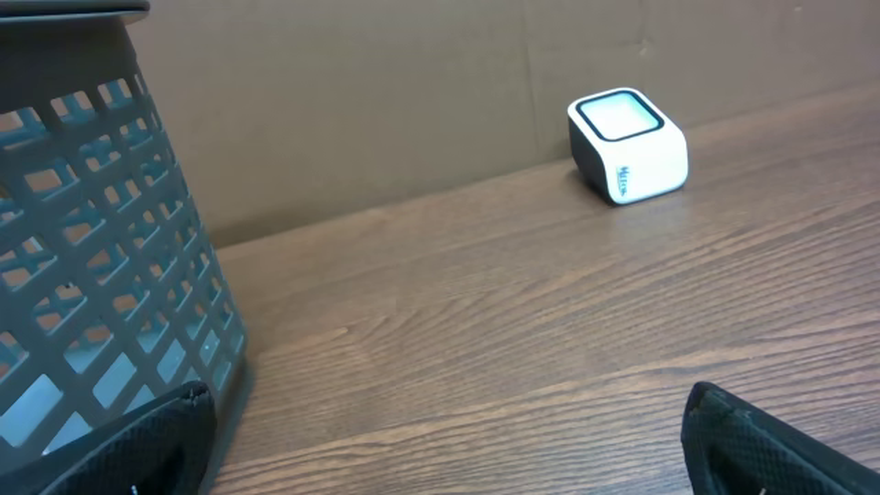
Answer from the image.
Measured only along the gripper's pointing direction, how far away from the fingertips is the scanner? I need it in metres. Answer in a sentence. -> Depth-wise, along the approach, the scanner lies in front of the fingers by 0.388 m.
Can you see if the scanner is left of the fingertips? Yes or no? -> no
